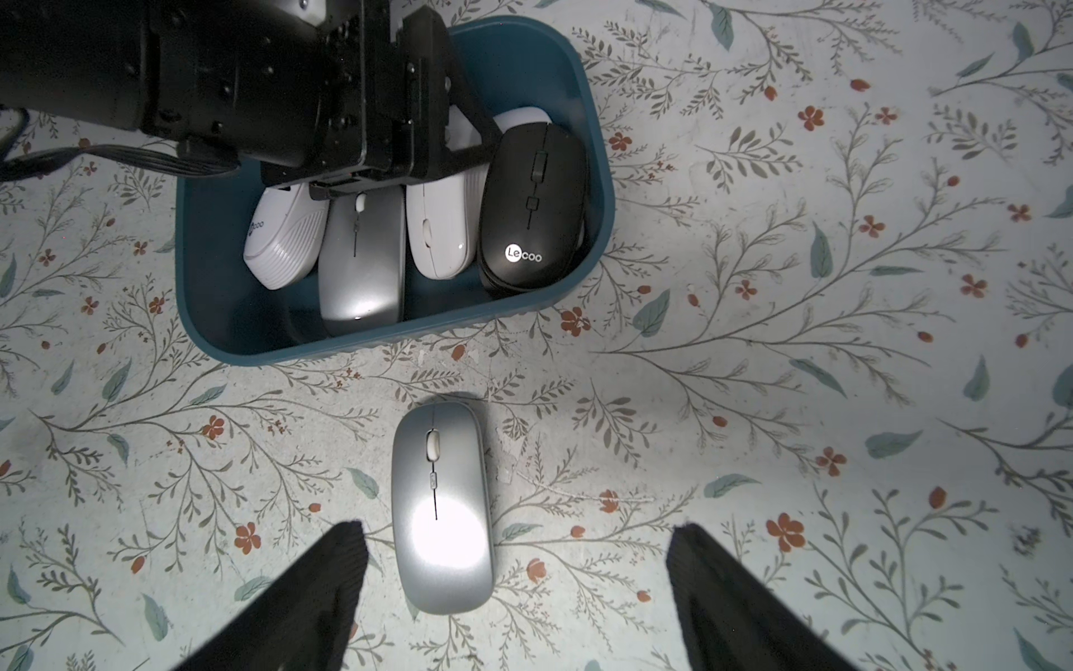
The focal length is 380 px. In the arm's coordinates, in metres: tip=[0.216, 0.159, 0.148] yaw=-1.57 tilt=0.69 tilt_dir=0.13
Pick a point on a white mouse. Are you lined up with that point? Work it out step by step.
White mouse: at (285, 234)
Going straight down, the gripper lands at: (547, 472)
Error right in the picture ≈ -0.157 m
Error up in the picture ≈ 0.131 m
Picture right, in the arm's axes = (cos(yaw), sin(yaw)) = (cos(-1.57), sin(-1.57)) = (0.001, -1.000)
Picture up, in the arm's axes = (-sin(yaw), cos(yaw)) = (1.000, 0.001)
Move = error right × picture right + error up × picture up = -0.157 × (0.001, -1.000) + 0.131 × (1.000, 0.001) = (0.131, 0.157) m
Goal = tip + move = (0.216, 0.159) + (0.131, 0.157) = (0.347, 0.316) m
Distance to move = √(0.131² + 0.157²) = 0.204 m
Lined up (within 0.02 m)? 0.204 ≥ 0.02, so no
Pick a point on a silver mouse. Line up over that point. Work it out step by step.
Silver mouse: at (441, 518)
Going straight down, the gripper lands at: (547, 472)
Error right in the picture ≈ -0.059 m
Error up in the picture ≈ -0.022 m
Picture right, in the arm's axes = (cos(yaw), sin(yaw)) = (cos(-1.57), sin(-1.57)) = (0.001, -1.000)
Picture up, in the arm's axes = (-sin(yaw), cos(yaw)) = (1.000, 0.001)
Move = error right × picture right + error up × picture up = -0.059 × (0.001, -1.000) + (-0.022) × (1.000, 0.001) = (-0.022, 0.059) m
Goal = tip + move = (0.216, 0.159) + (-0.022, 0.059) = (0.194, 0.218) m
Distance to move = √((-0.022)² + 0.059²) = 0.063 m
Lined up to begin with (within 0.02 m)? 0.063 ≥ 0.02, so no
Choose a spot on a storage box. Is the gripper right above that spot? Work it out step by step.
Storage box: at (251, 325)
Going straight down, the gripper lands at: (547, 472)
Error right in the picture ≈ -0.187 m
Error up in the picture ≈ 0.083 m
Picture right, in the arm's axes = (cos(yaw), sin(yaw)) = (cos(-1.57), sin(-1.57)) = (0.001, -1.000)
Picture up, in the arm's axes = (-sin(yaw), cos(yaw)) = (1.000, 0.001)
Move = error right × picture right + error up × picture up = -0.187 × (0.001, -1.000) + 0.083 × (1.000, 0.001) = (0.083, 0.187) m
Goal = tip + move = (0.216, 0.159) + (0.083, 0.187) = (0.299, 0.346) m
Distance to move = √(0.083² + 0.187²) = 0.205 m
Lined up (within 0.02 m)? 0.205 ≥ 0.02, so no
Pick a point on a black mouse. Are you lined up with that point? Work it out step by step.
Black mouse: at (538, 173)
Going straight down, the gripper lands at: (547, 472)
Error right in the picture ≈ -0.001 m
Error up in the picture ≈ 0.151 m
Picture right, in the arm's axes = (cos(yaw), sin(yaw)) = (cos(-1.57), sin(-1.57)) = (0.001, -1.000)
Picture up, in the arm's axes = (-sin(yaw), cos(yaw)) = (1.000, 0.001)
Move = error right × picture right + error up × picture up = -0.001 × (0.001, -1.000) + 0.151 × (1.000, 0.001) = (0.151, 0.001) m
Goal = tip + move = (0.216, 0.159) + (0.151, 0.001) = (0.367, 0.160) m
Distance to move = √(0.151² + 0.001²) = 0.151 m
Lined up (within 0.02 m)? 0.151 ≥ 0.02, so no
